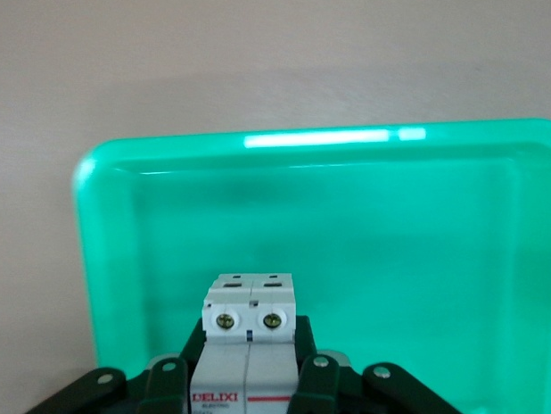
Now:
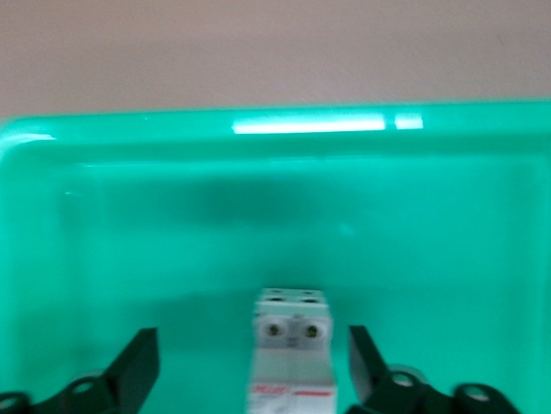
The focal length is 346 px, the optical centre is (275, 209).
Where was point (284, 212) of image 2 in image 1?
[309, 207]
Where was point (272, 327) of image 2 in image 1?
moved
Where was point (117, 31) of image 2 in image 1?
[174, 66]
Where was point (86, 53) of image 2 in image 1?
[149, 85]
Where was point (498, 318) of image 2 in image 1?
[478, 286]
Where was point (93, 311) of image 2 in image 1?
[158, 288]
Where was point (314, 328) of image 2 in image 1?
moved
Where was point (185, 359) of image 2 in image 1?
hidden
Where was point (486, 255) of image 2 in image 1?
[468, 237]
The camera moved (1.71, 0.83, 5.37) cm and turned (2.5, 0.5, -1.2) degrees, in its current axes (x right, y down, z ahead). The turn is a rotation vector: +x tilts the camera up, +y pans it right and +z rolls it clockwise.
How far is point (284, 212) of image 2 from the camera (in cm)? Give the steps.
In image 1: (309, 207)
Lens distortion: small
With the camera's turn undone = (309, 207) rotated by (-2.5, -0.5, 1.2) degrees = (306, 223)
Parallax in x = 306 - 284 = 22 px
Pixels from centre = 306 - 275 = 31 px
Depth = (focal length · move right - pixels from centre · move ahead) / parallax = (346 · 1.71 - 31 · 5.37) / 22 = (591.66 - 166.47) / 22 = 425.19 / 22 = 19.3 cm
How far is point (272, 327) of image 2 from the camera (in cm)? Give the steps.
In image 1: it moved, so can't triangulate
Estimated depth ≈ 16.0 cm
